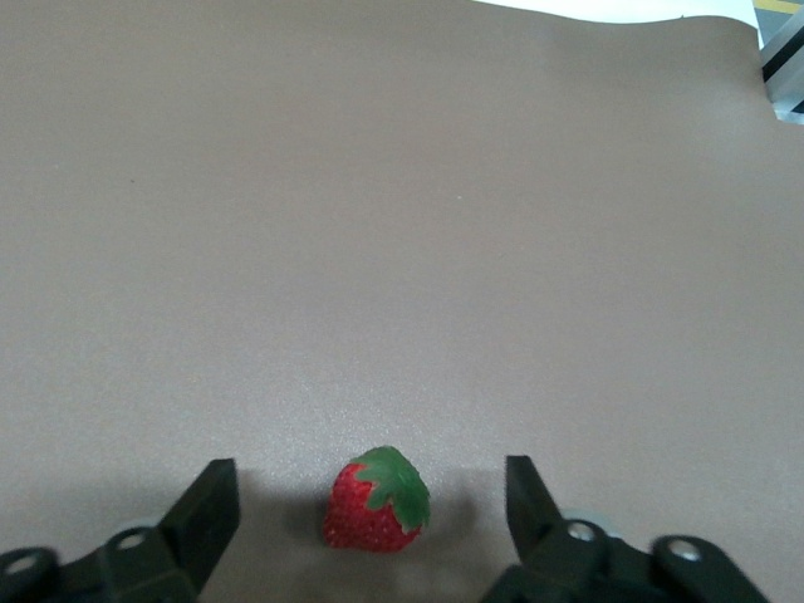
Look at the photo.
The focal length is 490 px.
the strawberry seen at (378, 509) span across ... 0.031m
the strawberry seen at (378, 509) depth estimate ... 0.147m
